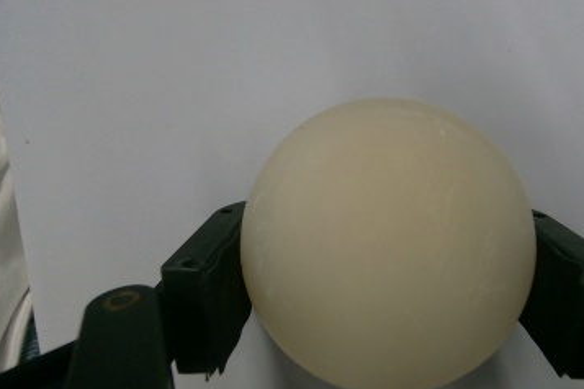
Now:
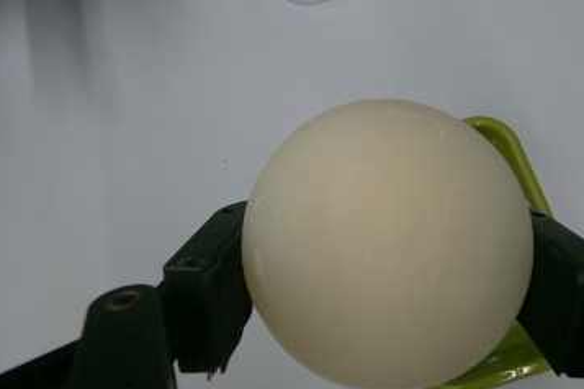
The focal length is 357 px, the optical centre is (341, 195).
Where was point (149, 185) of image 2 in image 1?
out of view
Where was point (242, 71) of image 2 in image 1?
out of view
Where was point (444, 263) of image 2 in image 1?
moved
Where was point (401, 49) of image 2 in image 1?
out of view
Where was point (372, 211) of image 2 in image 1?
moved
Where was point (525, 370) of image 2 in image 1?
out of view
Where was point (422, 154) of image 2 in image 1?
moved
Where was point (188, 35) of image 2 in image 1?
out of view
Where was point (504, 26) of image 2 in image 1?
out of view
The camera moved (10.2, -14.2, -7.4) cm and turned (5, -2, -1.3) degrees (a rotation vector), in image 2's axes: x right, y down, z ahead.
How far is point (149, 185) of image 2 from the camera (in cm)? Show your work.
Same point in image 1: out of view, so can't triangulate
Depth by eye ~ 23.1 cm
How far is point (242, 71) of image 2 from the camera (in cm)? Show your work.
Same point in image 1: out of view, so can't triangulate
Depth by eye ~ 25.2 cm
